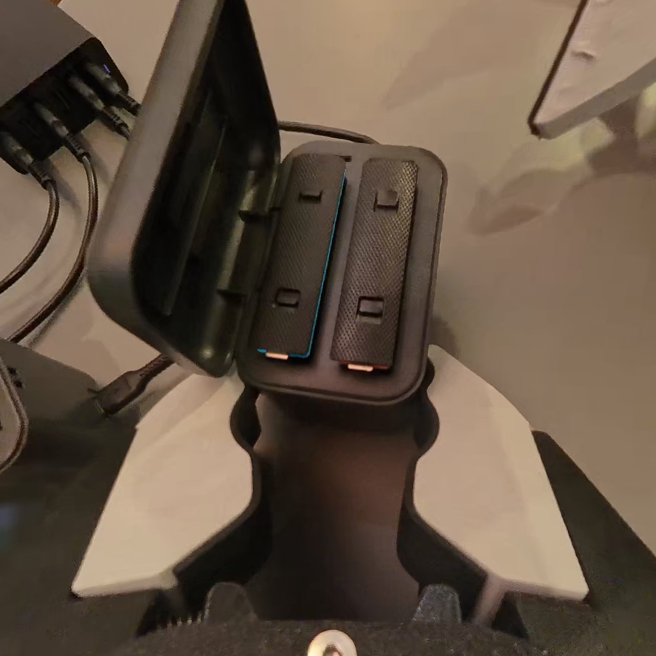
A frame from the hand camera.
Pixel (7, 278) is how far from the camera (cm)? About 17.1 cm.
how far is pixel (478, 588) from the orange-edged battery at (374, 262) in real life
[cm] About 7.2 cm.
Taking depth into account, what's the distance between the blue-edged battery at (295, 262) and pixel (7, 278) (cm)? About 13.8 cm.
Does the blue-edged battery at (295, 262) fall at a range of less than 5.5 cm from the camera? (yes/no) No.
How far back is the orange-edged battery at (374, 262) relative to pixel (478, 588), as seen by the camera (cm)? About 4.3 cm.
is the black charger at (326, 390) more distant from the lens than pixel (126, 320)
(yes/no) Yes.
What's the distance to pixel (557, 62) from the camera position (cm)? About 8.7 cm.
